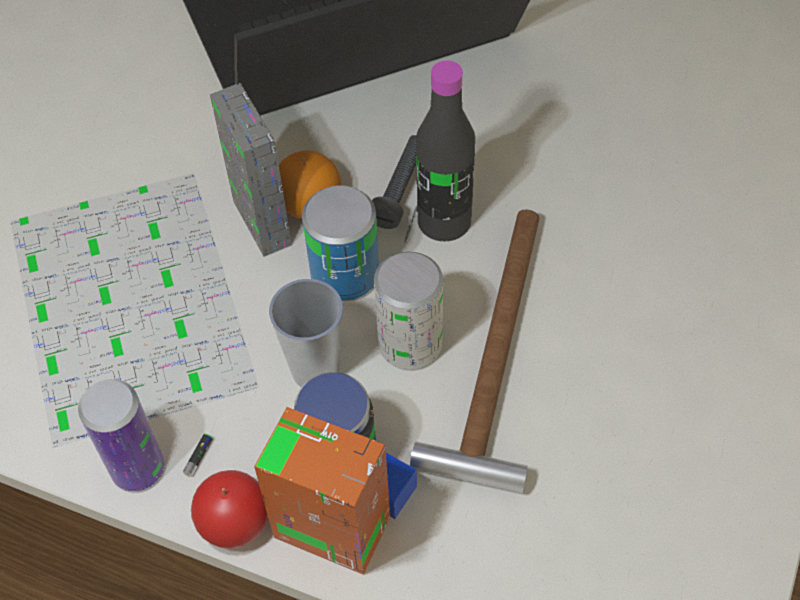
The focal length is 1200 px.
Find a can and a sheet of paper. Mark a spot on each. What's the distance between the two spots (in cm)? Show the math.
Can: at (342, 240), depth ≈ 117.7 cm
Sheet of paper: at (130, 303), depth ≈ 127.2 cm
Gap in the image plane ≈ 23.8 cm
Depth gap = 127.2 - 117.7 = 9.5 cm
Distance = sqrt(gap in the image plane^2 + depth gap^2) = sqrt(23.8^2 + 9.5^2) = 25.6 cm
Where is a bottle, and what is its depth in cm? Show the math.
Location: (445, 159)
Edges: (416, 151), (474, 151)
Apparent size = 474 - 416 = 58 px
Real size ≈ 5.8 cm
Distance from the camera = focal length * real size / apparent size = 1200 * 5.8 / 58 = 120.0 cm
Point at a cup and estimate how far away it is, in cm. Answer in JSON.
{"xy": [306, 319], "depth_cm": 118.9}
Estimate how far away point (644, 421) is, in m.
1.182
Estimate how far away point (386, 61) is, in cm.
140.2
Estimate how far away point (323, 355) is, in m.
1.145
